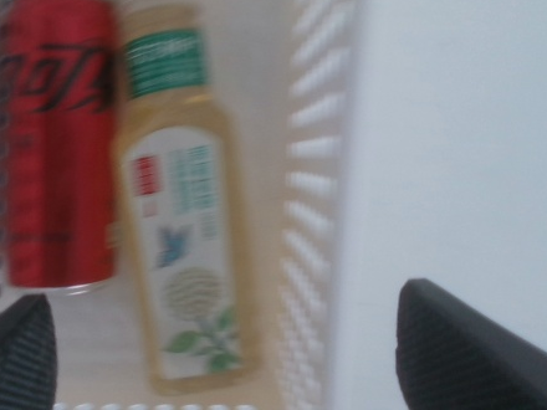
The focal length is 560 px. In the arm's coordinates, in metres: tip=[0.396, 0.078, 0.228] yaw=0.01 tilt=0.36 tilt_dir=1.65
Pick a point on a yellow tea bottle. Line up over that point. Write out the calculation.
Yellow tea bottle: pixel (183, 223)
Where the gripper would land: (231, 255)
Gap right in the picture ≈ -0.021 m
Gap up in the picture ≈ 0.014 m
Picture right, in the arm's axes = (cos(yaw), sin(yaw)) = (cos(0.01), sin(0.01)) = (1.000, 0.010)
Picture up, in the arm's axes = (-sin(yaw), cos(yaw)) = (-0.010, 1.000)
Move = gap right × picture right + gap up × picture up = -0.021 × (1.000, 0.010) + 0.014 × (-0.010, 1.000) = (-0.021, 0.014) m
New position = tip + move = (0.396, 0.078) + (-0.021, 0.014) = (0.375, 0.092) m
Length of the move = √((-0.021)² + 0.014²) = 0.025 m
Lined up before moving (within 0.02 m)? 0.025 ≥ 0.02, so no
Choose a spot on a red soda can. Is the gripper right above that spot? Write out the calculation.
Red soda can: pixel (57, 149)
Where the gripper would land: (231, 255)
Gap right in the picture ≈ -0.075 m
Gap up in the picture ≈ 0.048 m
Picture right, in the arm's axes = (cos(yaw), sin(yaw)) = (cos(0.01), sin(0.01)) = (1.000, 0.010)
Picture up, in the arm's axes = (-sin(yaw), cos(yaw)) = (-0.010, 1.000)
Move = gap right × picture right + gap up × picture up = -0.075 × (1.000, 0.010) + 0.048 × (-0.010, 1.000) = (-0.075, 0.047) m
New position = tip + move = (0.396, 0.078) + (-0.075, 0.047) = (0.321, 0.125) m
Length of the move = √((-0.075)² + 0.047²) = 0.089 m
Lined up (within 0.02 m)? 0.089 ≥ 0.02, so no
